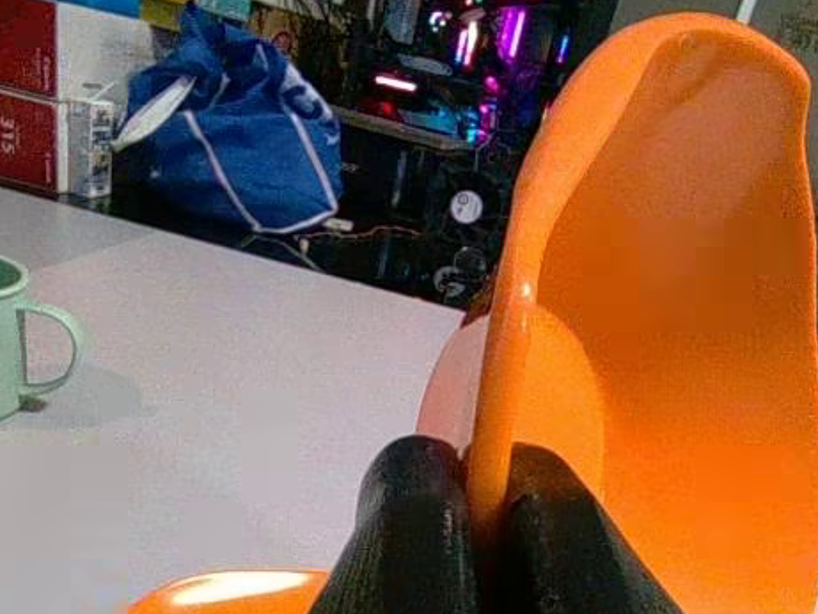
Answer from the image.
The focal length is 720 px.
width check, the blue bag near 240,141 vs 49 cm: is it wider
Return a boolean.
false
